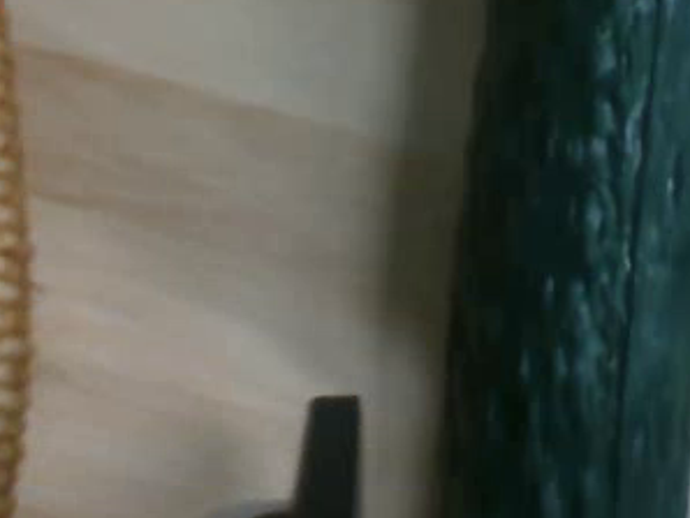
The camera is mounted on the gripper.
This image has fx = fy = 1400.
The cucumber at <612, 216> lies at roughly 19.1 cm from the camera.
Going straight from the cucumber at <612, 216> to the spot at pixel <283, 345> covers 6.2 cm.
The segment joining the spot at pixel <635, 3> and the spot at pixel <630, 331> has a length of 4.6 cm.
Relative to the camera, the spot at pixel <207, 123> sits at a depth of 23.0 cm.
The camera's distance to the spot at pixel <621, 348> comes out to 19.2 cm.
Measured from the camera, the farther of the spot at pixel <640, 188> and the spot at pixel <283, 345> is the spot at pixel <283, 345>.
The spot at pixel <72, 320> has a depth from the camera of 22.8 cm.
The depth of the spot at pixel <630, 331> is 19.1 cm.
